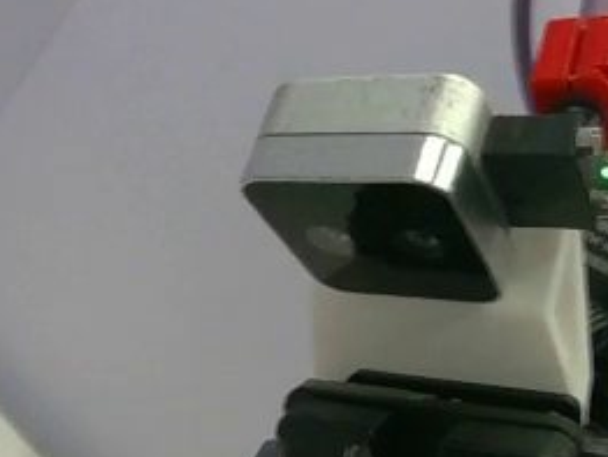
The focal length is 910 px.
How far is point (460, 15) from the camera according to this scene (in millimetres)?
790

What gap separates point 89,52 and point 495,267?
813mm

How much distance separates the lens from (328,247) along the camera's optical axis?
6.80 inches

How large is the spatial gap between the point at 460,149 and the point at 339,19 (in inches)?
27.72

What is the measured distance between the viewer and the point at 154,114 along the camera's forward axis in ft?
2.905

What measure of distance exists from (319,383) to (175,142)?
2.340ft

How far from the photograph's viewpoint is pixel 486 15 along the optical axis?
30.78 inches

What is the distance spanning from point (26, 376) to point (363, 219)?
0.805 m

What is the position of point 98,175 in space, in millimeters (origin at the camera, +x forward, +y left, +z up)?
(899, 195, 48)

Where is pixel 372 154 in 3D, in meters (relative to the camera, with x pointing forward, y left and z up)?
(0.150, -0.011, 0.012)

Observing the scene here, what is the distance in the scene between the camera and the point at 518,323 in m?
0.167

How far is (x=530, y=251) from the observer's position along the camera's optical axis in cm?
16.5

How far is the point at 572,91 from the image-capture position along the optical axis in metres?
0.156

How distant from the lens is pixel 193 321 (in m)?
0.843

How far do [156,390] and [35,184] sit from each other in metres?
0.242

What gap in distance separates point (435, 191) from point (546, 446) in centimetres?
4.8

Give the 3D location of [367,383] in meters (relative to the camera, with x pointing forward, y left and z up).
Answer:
(0.184, -0.013, -0.032)

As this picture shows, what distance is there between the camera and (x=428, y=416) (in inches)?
6.43
